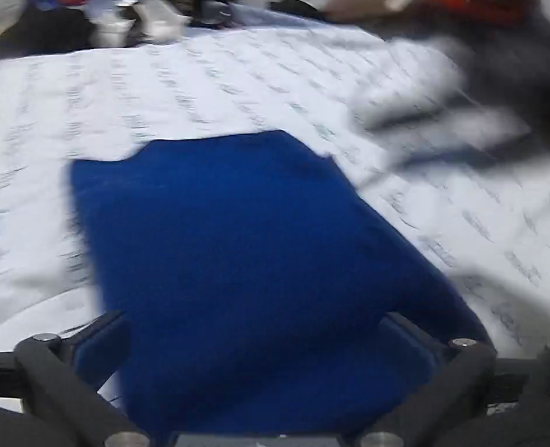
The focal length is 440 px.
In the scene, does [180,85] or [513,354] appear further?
[180,85]

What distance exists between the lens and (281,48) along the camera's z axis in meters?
0.73

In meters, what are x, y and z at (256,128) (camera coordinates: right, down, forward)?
(-0.019, -0.099, 0.444)

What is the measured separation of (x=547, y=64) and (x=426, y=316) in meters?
0.14

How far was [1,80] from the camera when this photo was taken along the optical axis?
0.49 m

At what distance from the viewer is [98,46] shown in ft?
2.35

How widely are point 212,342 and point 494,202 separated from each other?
32.4 cm

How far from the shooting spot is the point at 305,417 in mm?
177

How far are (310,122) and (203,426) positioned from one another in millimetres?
375

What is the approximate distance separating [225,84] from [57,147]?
0.26 m

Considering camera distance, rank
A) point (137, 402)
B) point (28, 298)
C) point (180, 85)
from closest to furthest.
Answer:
point (137, 402), point (28, 298), point (180, 85)

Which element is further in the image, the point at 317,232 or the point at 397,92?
the point at 397,92

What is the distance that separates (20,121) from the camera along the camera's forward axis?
0.40m

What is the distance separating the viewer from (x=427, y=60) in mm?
809

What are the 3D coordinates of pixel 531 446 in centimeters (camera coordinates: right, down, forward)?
(4.1, 3.6, 5.4)

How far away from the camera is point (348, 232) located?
269 millimetres

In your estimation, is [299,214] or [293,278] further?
[299,214]

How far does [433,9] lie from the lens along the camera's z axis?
1.54 meters

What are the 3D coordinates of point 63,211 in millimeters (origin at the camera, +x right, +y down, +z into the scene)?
(-153, -8, 289)

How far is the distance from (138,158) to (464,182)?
12.42 inches

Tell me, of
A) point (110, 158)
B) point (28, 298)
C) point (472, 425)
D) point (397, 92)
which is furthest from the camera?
point (397, 92)

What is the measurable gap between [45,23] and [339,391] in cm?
78.2

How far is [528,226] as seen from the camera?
36.3 centimetres
